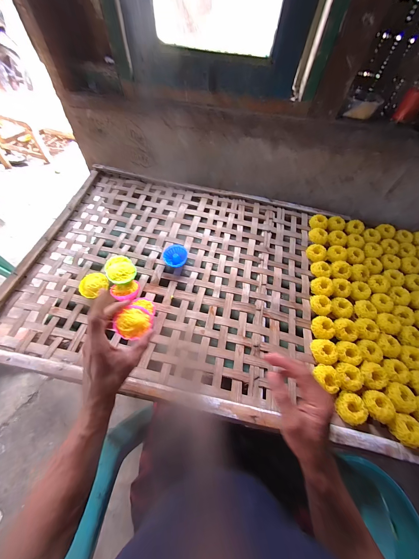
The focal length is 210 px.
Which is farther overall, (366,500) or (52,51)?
(366,500)

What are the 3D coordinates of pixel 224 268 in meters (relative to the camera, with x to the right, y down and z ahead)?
(0.039, -0.028, 0.540)

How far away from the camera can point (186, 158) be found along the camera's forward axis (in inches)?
29.18

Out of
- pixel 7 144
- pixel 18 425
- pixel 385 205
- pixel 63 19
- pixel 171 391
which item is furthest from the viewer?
pixel 7 144

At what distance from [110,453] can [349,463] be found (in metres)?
0.918

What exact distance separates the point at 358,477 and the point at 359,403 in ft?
2.358

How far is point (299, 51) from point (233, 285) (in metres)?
0.623

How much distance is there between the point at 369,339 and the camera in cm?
45.6

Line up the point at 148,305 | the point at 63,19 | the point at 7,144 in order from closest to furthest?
the point at 148,305 → the point at 63,19 → the point at 7,144

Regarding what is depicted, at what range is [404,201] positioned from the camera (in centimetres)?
78.1

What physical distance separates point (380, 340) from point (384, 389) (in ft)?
0.328

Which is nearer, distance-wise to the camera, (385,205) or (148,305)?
(148,305)

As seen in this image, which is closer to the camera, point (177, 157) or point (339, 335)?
point (339, 335)

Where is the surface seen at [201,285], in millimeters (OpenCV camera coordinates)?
(-20, 16, 512)

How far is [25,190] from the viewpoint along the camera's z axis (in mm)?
1573

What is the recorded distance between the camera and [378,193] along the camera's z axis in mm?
750

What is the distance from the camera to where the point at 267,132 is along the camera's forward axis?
670 mm

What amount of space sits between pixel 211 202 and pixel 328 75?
0.463 m

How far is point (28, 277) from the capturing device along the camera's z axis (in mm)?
504

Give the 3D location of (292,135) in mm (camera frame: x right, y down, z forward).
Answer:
(263, -458, 659)

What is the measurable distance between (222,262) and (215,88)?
523mm

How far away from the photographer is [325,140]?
2.162ft

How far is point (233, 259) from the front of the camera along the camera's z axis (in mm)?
556
